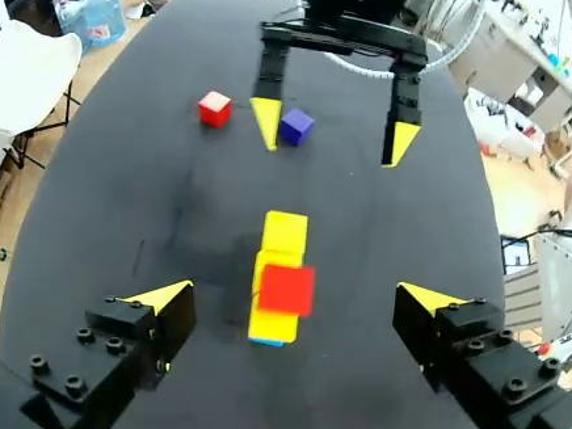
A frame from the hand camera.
Determine whether the stacked red cube at (287, 289) is narrower than 80 millimetres.
=> yes
Range to the stacked red cube at (287, 289) (millimetres)? Roughly is fine. Leave out the unit.
=> 157
What's the spatial distance between the stacked red cube at (287, 289) and the loose red cube at (215, 108) (millimetres)? Roughly is fine. Leave out the unit.
=> 245
